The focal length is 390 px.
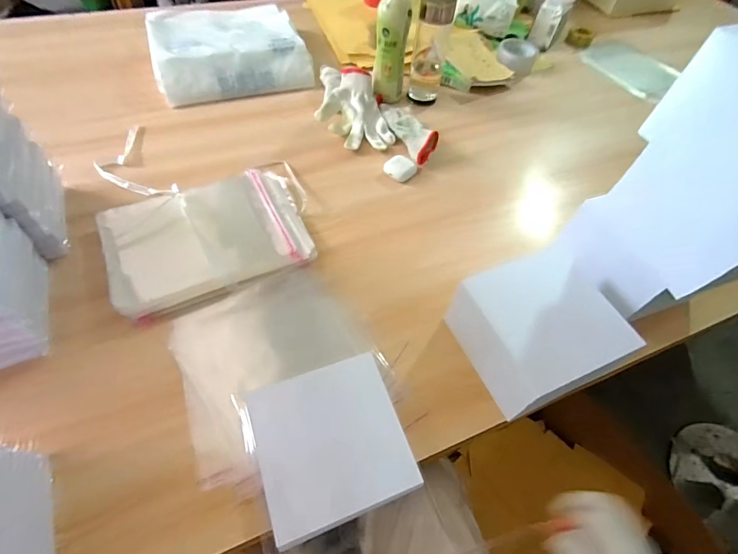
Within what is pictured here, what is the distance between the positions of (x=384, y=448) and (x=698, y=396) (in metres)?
1.443

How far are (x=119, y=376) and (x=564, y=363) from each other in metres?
0.529

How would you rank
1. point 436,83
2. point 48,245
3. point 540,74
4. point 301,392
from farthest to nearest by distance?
point 540,74 → point 436,83 → point 48,245 → point 301,392

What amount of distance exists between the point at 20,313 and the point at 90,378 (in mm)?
104

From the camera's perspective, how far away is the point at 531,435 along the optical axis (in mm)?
931

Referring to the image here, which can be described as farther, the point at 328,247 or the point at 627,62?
the point at 627,62

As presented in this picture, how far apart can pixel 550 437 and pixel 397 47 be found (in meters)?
0.907

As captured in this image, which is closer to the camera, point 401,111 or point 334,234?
point 334,234

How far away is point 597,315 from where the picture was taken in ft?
1.456

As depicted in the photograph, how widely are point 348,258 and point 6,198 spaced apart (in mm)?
410

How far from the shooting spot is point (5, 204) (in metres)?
0.454

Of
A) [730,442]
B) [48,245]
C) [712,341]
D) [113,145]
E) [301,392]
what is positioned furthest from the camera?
[712,341]

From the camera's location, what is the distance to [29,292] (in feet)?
1.527

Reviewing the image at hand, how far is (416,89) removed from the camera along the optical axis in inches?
31.79

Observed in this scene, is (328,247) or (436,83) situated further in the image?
(436,83)

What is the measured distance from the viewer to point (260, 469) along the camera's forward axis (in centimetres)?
39.3

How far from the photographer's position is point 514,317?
0.432 m

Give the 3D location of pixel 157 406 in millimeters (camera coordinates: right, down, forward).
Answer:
(-271, 166, 501)

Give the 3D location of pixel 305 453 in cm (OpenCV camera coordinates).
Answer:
(-6.6, 18.2, 40.4)

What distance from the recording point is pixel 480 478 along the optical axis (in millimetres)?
889

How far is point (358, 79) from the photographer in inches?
30.01

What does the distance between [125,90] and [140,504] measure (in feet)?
2.496

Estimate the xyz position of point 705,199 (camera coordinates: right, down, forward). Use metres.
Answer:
(0.342, -0.078, 0.398)
